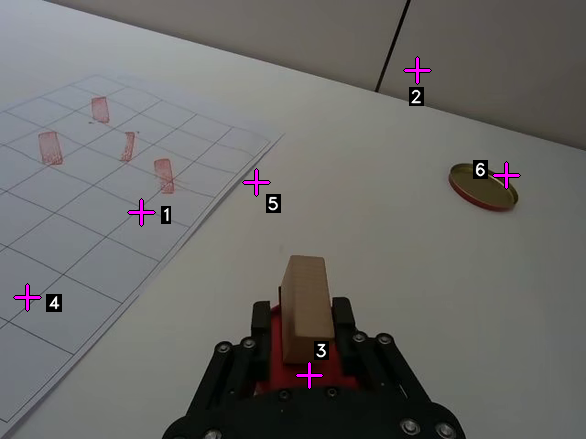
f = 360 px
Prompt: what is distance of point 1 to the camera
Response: 24.2cm

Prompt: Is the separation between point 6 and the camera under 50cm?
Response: yes

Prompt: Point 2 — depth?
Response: 42.6cm

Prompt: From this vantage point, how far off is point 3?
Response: 16.2cm

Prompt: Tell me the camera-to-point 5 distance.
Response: 28.4cm

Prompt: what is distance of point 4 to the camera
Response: 18.9cm

